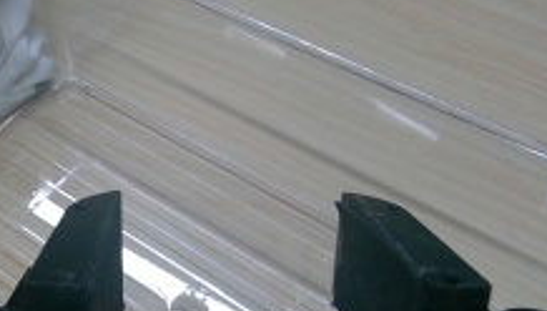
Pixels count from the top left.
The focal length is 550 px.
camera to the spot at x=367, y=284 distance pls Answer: About 0.092 m
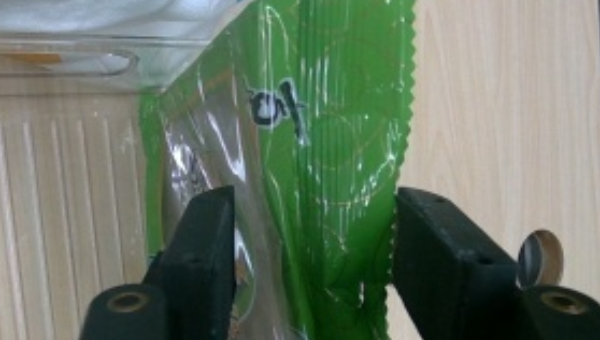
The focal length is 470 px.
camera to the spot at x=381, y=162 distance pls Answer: About 0.080 m
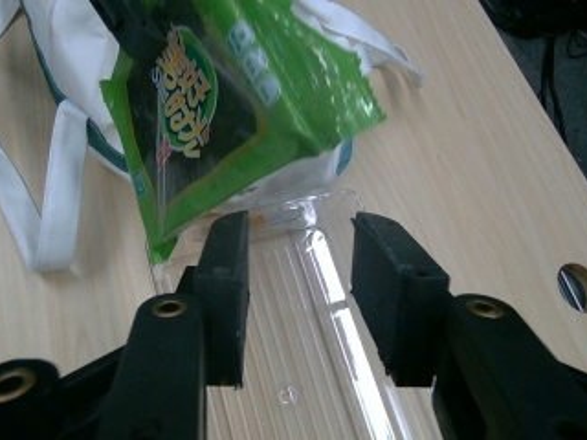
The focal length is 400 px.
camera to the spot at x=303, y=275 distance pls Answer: About 0.346 m
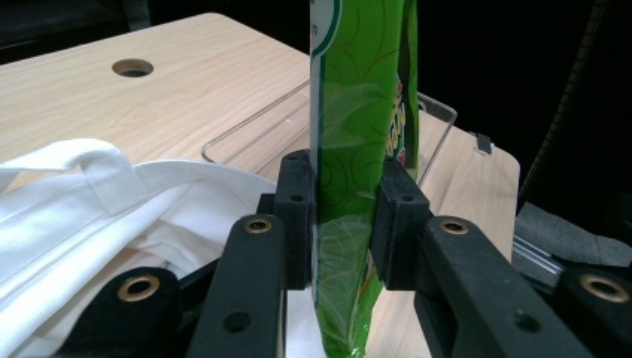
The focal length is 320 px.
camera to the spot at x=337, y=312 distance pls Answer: About 0.107 m
